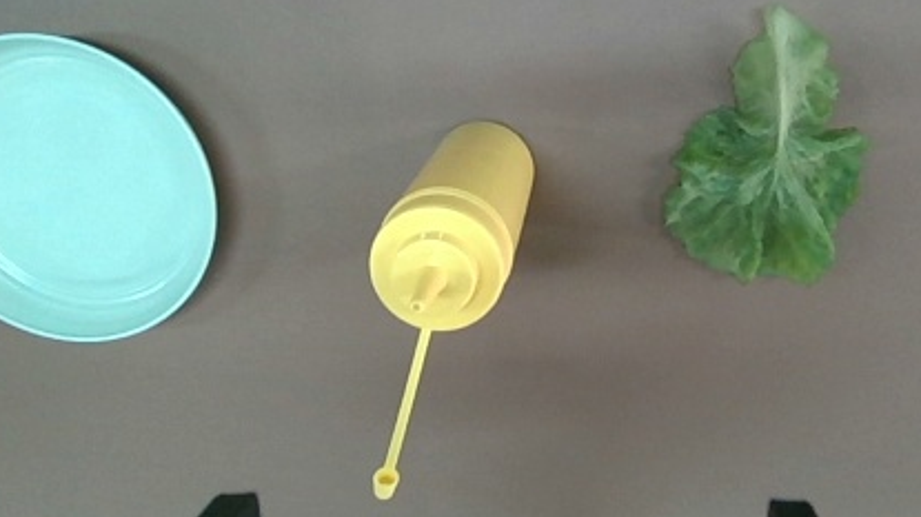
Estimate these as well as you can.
Using depth, how far is the yellow bottle seen at <444, 247> from the plate seen at <54, 183>? In meters, please. A rough figure will do.
Answer: Around 0.33 m
With the gripper opened to 0.08 m, will the leaf fit between the fingers?
Answer: No
The leaf or the yellow bottle, farther from camera?
Answer: The leaf
please estimate depth for the plate seen at <54, 183>
In meters, please. A rough figure will do.
Answer: Around 0.55 m
